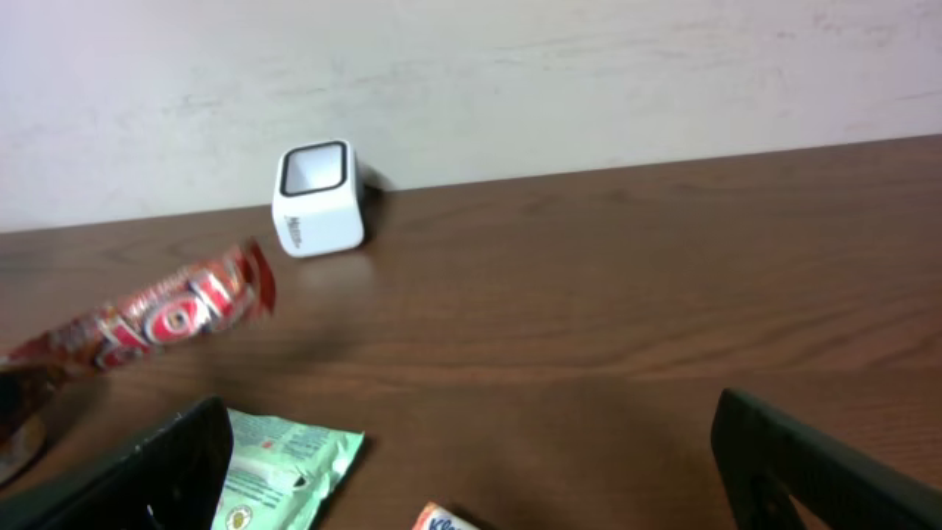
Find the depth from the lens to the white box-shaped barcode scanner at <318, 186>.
49.4cm
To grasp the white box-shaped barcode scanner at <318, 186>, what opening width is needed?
9.0cm
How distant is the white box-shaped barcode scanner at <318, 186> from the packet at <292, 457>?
30.4cm
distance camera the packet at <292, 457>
26.1cm
